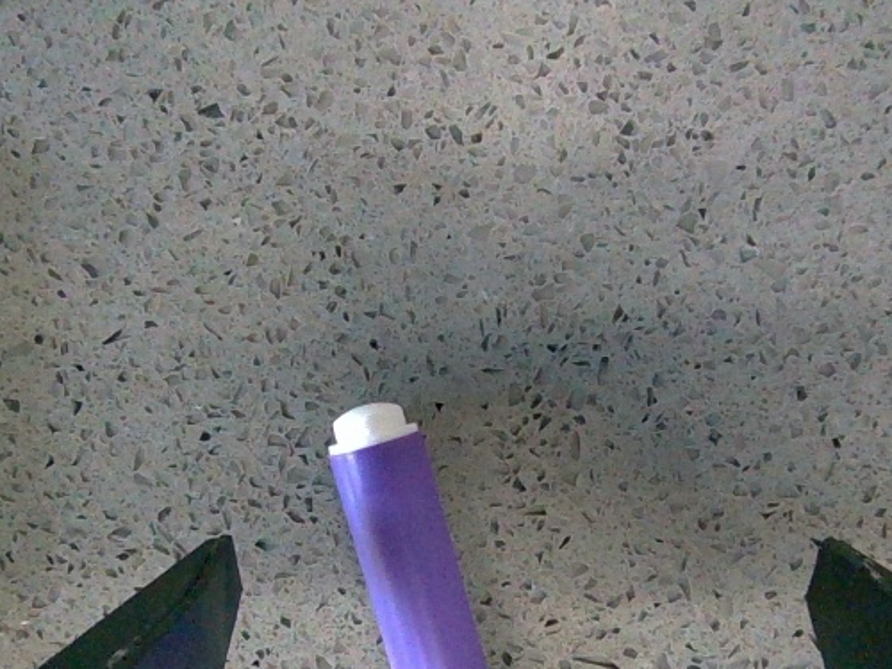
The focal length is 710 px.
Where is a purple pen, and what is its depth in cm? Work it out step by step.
Location: (380, 468)
Edges: (384, 636), (470, 612)
Apparent size = sqrt((470 - 384)**2 + (636 - 612)**2) = 89 px
Physical size ~ 1.5 cm
Distance from the camera = focal length * physical size / apparent size = 710 * 1.5 / 89 = 12.0 cm
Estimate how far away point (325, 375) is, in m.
0.13
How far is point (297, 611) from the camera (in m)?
0.13
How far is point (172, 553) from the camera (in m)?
0.13
